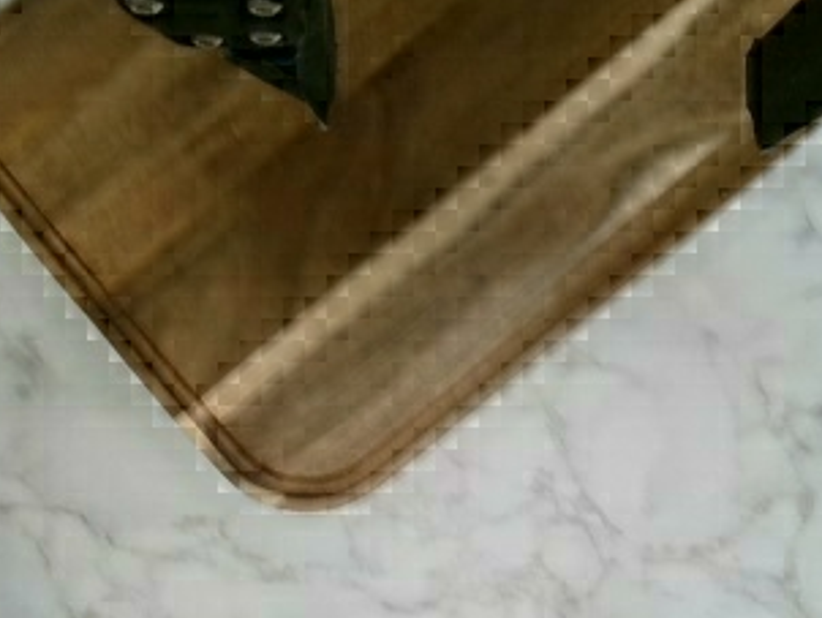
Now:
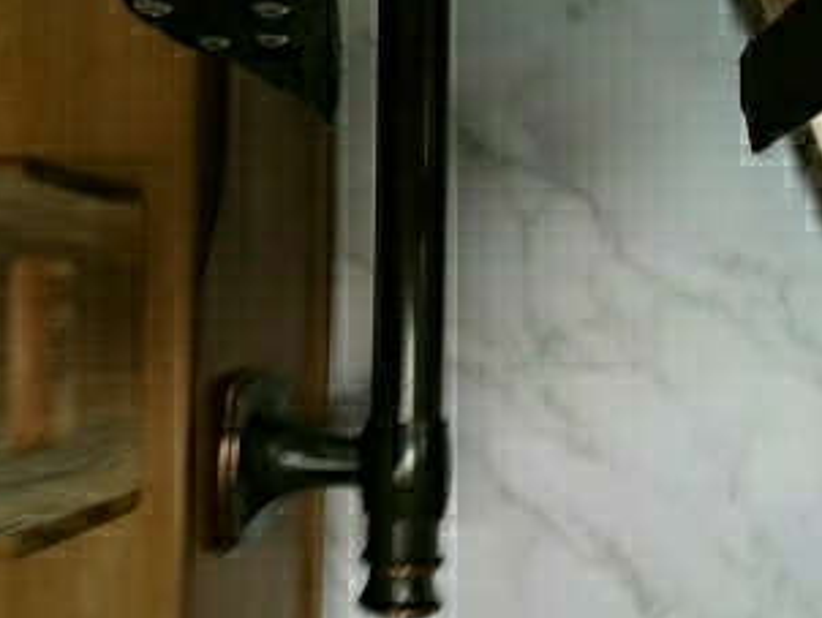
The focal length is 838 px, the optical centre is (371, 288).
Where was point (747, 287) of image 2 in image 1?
[200, 535]
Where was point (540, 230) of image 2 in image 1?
[52, 546]
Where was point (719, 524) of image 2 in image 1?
out of view
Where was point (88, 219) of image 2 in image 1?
out of view
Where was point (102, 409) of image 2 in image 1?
out of view
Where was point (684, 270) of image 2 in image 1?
[157, 539]
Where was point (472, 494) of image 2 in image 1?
out of view
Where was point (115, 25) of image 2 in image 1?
out of view
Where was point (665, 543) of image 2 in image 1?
out of view
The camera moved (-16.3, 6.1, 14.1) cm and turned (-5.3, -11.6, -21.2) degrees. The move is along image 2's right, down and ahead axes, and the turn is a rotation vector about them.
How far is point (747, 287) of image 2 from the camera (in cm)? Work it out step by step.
Match in image 1: (200, 535)
Lens distortion: small
Without the rotation = (200, 535) rotated by (5.3, 11.6, 21.2) degrees = (310, 404)
Shift in x = 310 - 747 = -437 px
Pixels from centre = 310 - 371 = -61 px
Depth = (focal length × move right - pixels from centre × move ahead) / shift = (838 × (-16.3) - (-61) × 14.1) / (-437) = (-13659.4 - (-860.1)) / (-437) = -12799.3 / (-437) = 29.3 cm
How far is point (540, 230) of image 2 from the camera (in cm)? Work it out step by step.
Match in image 1: (52, 546)
Lens distortion: small
Without the rotation = (52, 546) rotated by (5.3, 11.6, 21.2) degrees = (184, 360)
Shift in x = 184 - 540 = -356 px
Pixels from centre = 184 - 371 = -187 px
Depth = (focal length × move right - pixels from centre × move ahead) / shift = (838 × (-16.3) - (-187) × 14.1) / (-356) = (-13659.4 - (-2636.7)) / (-356) = -11022.7 / (-356) = 31.0 cm
